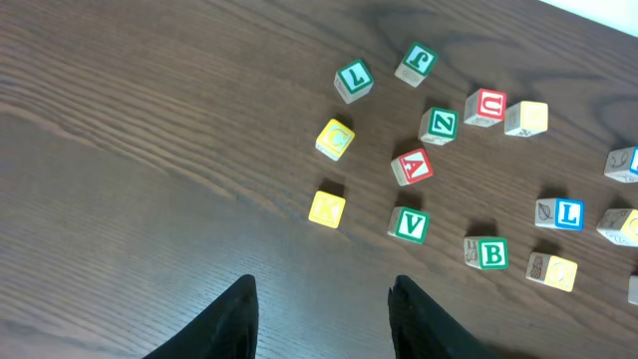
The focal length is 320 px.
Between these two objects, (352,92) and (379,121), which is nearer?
(352,92)

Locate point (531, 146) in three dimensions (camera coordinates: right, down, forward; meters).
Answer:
(0.242, -0.039, 0.370)

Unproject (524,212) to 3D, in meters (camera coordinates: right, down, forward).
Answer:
(0.228, 0.037, 0.361)

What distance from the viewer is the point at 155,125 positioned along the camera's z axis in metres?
0.35

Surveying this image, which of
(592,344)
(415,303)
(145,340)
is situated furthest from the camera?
(592,344)

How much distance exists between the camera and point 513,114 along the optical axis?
1.158ft

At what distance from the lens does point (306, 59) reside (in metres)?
0.37

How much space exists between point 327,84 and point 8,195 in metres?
0.36

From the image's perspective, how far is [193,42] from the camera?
362 mm

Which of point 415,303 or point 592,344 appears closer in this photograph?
point 415,303

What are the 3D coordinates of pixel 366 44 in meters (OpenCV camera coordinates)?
(0.052, -0.156, 0.372)

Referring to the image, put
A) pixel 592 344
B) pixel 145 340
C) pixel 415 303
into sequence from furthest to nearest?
pixel 592 344 → pixel 145 340 → pixel 415 303

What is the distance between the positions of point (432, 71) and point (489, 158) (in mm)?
119

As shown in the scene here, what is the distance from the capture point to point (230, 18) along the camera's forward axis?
0.37 metres

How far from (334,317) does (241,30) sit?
0.33m

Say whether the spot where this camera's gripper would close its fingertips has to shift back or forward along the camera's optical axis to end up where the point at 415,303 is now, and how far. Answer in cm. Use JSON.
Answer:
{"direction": "back", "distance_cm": 2.1}

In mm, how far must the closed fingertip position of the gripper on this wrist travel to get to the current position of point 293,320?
267

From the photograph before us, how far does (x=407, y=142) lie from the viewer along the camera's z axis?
36.2cm

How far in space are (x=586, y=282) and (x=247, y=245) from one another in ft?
1.23

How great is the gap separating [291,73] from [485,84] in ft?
0.74

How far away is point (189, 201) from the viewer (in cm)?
34.3

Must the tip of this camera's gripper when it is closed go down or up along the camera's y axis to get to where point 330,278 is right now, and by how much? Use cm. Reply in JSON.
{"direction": "down", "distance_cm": 7.0}

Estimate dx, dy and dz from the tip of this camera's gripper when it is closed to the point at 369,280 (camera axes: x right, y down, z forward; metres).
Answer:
(0.052, 0.073, 0.249)

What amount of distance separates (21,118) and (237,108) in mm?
230

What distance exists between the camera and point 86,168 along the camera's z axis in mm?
341

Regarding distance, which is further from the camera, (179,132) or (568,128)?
(568,128)

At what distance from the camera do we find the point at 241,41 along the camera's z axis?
0.36 metres
